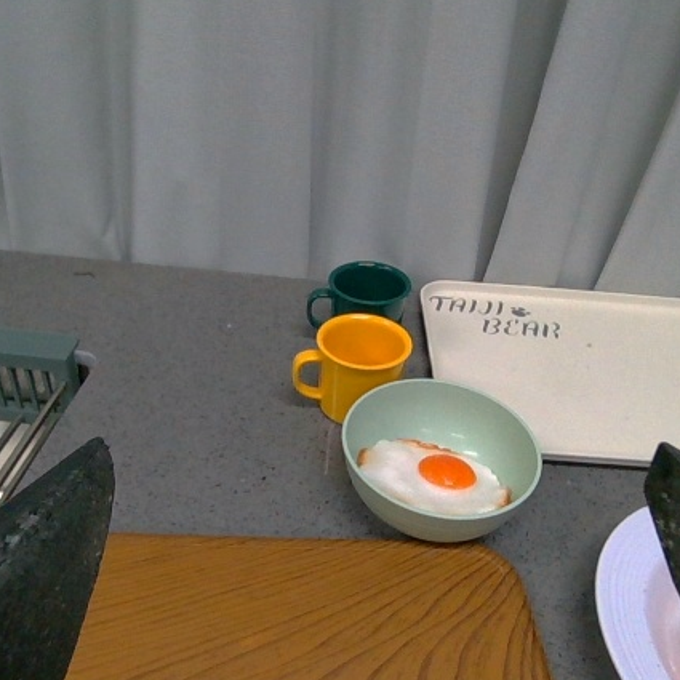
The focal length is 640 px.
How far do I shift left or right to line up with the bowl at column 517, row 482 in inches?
For the bowl: 5.0 inches to the right.
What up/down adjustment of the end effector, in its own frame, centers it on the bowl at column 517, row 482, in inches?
The gripper's vertical error to the bowl at column 517, row 482, expressed in its own frame, is 9.1 inches down.
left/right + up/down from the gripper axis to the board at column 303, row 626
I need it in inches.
Slide 0.7 inches to the left and 9.8 inches down.
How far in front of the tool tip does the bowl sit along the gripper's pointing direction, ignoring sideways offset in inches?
That'd be 9.8 inches.
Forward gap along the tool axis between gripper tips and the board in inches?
Close to 6.0 inches.
